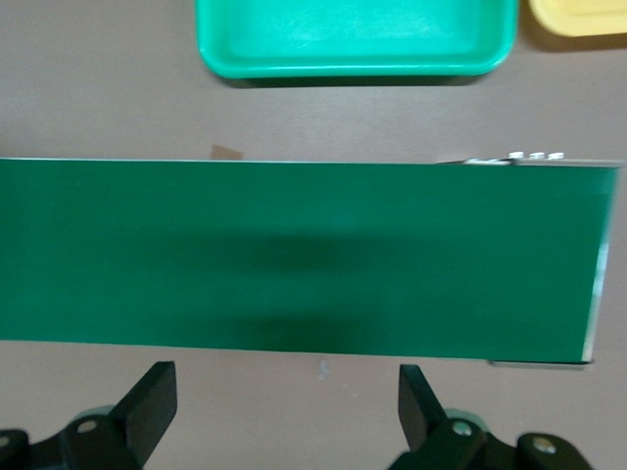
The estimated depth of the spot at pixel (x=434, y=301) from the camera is 0.287 m.
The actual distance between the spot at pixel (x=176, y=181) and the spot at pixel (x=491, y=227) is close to 0.234 m.
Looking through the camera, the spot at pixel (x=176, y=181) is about 0.281 m away.
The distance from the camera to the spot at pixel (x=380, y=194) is 0.275 m.
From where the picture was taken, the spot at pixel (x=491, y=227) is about 0.276 m away.
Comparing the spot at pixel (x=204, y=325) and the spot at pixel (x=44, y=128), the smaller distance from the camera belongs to the spot at pixel (x=204, y=325).
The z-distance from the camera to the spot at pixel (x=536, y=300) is 0.284 m.
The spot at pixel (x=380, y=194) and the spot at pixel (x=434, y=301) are 0.091 m apart.
